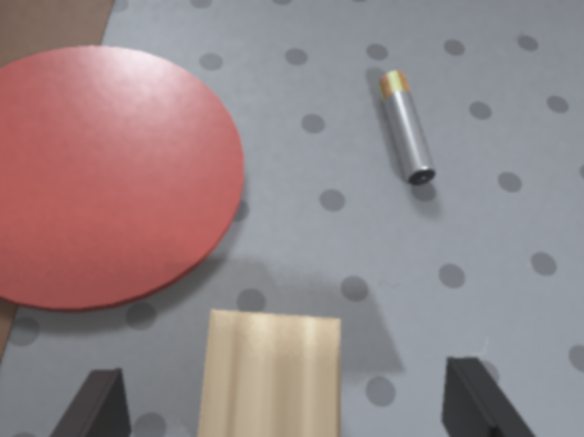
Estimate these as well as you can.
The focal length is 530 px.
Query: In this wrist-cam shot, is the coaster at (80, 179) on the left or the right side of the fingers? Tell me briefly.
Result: From what I can see, left.
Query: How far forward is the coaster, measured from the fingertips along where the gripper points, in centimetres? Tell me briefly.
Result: Approximately 5.7 centimeters.
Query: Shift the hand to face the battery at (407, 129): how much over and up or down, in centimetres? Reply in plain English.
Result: 4.4 centimeters to the right and 5.8 centimeters up, then it's aligned.
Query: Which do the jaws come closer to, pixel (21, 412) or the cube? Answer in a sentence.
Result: Pretty sure it's the cube.
